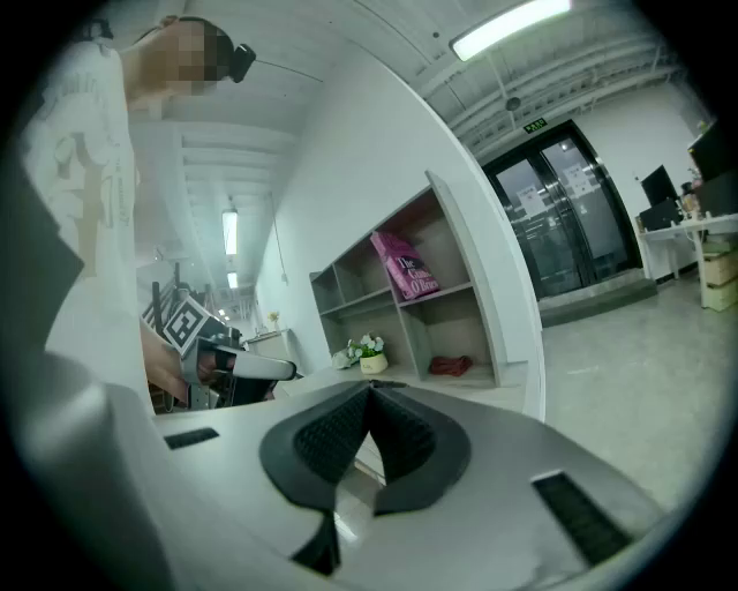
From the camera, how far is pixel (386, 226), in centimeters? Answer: 61 centimeters, roughly.
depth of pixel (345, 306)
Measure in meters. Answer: Roughly 0.83 meters from the viewpoint.
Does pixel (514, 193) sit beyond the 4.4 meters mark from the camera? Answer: nope
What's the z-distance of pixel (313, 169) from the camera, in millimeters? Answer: Approximately 1161 millimeters.
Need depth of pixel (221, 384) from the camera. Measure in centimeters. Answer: Pixel (221, 384) sits about 18 centimeters away.
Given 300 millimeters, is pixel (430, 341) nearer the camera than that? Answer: nope
